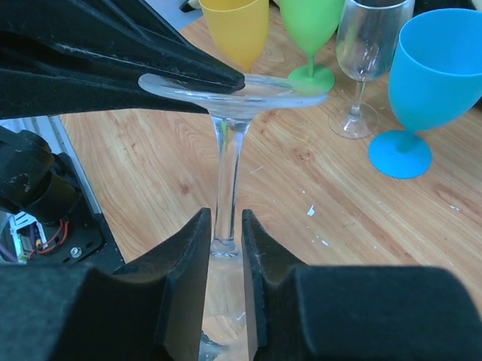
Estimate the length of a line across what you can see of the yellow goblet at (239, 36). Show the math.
Physical size ≈ 6.9 cm
Opposite edges: (212, 36), (266, 36)
Size in the image = 266 − 212 = 54 px
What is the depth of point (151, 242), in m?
0.379
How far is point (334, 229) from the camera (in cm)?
34.4
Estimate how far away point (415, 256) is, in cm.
31.3
